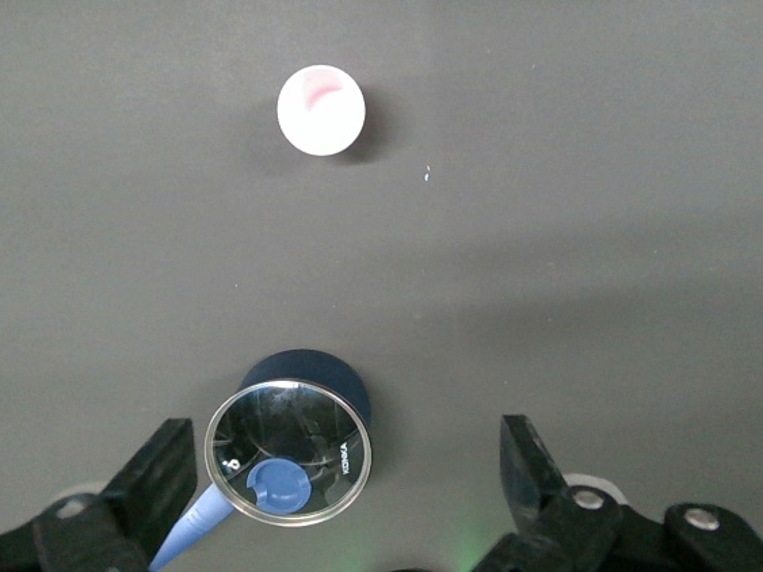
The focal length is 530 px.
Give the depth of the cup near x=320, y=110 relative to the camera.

46.9cm

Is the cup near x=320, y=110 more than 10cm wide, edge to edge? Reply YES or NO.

NO

